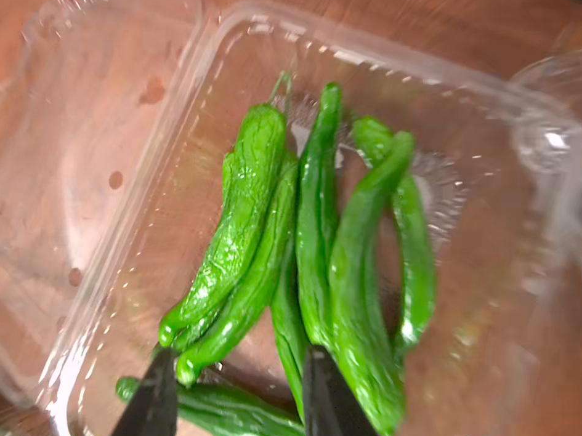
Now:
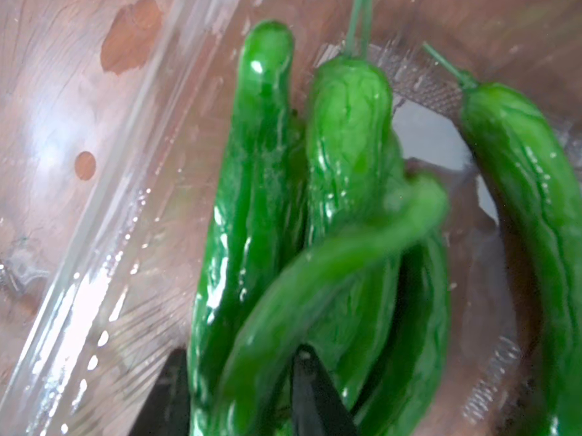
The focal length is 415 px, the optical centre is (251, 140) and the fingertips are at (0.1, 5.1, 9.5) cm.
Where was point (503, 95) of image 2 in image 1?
[369, 121]
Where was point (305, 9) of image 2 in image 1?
[245, 82]
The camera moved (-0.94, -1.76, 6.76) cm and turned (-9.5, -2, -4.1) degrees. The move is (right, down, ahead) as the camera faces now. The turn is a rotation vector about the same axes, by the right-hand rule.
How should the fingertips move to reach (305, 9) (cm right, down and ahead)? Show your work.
In image 1: (245, 82)
Lens distortion: small
Without the rotation = (245, 82) rotated by (9.5, 2, 4.1) degrees = (266, 10)
Shift in x = 266 - 305 = -39 px
Pixels from centre = 266 - 251 = 15 px
Depth = (focal length * move right - pixels from centre * move ahead) / shift = (415 * (-0.94) - 15 * 6.76) / (-39) = (-390.1 - 101.4) / (-39) = -491.5 / (-39) = 12.6 cm
Right of the camera ~ 1.6 cm
Down from the camera ~ -3.7 cm
Offset = (right, down, depth) - fingertips = (1.6, -3.7, 12.6) - (0.1, 5.1, 9.5) = (1.5, -8.8, 3.1) cm
Between the fingers? no
